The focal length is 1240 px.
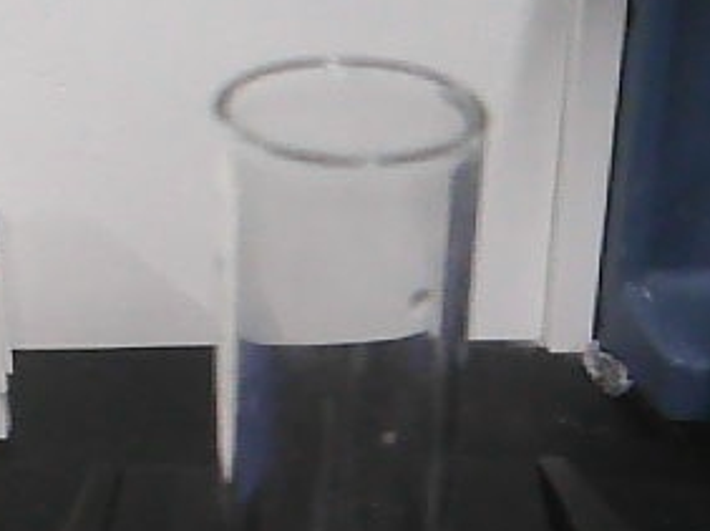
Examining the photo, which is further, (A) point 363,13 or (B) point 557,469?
(A) point 363,13

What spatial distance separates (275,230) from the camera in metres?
0.09

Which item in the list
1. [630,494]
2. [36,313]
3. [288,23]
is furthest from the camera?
[36,313]

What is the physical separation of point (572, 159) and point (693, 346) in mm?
118

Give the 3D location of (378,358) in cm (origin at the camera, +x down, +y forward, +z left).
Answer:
(0.7, 9.1, -0.2)

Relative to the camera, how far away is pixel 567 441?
0.62 meters

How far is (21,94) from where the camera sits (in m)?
0.63

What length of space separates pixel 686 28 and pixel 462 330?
0.56 metres

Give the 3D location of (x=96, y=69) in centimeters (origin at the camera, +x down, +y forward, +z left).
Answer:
(-10.0, 63.2, 13.1)

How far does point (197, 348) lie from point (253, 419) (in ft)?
2.02

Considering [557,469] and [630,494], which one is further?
[630,494]

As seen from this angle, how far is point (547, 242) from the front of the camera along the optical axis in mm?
694

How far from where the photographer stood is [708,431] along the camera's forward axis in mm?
631

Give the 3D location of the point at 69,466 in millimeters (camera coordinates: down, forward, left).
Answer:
(96, 595, 135)

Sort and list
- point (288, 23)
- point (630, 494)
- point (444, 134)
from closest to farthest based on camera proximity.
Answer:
point (444, 134) → point (630, 494) → point (288, 23)

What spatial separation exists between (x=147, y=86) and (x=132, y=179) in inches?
2.06

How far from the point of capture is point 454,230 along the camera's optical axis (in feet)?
0.30

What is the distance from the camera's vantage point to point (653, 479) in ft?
1.96

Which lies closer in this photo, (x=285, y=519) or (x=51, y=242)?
(x=285, y=519)

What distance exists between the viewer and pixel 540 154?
0.67 metres

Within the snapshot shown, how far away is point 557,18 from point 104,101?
23.7 cm

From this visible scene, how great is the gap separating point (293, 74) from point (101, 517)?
4.1 centimetres

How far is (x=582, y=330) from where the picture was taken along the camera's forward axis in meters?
0.70
